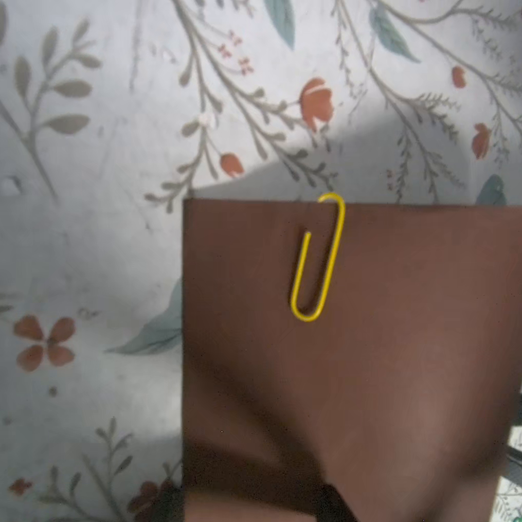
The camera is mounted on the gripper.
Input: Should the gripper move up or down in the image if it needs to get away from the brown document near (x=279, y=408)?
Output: down
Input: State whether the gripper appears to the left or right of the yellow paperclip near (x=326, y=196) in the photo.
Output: left
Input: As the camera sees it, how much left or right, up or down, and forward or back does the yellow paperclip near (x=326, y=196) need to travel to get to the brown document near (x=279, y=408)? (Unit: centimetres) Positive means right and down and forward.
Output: [-1.4, 5.8, -0.4]
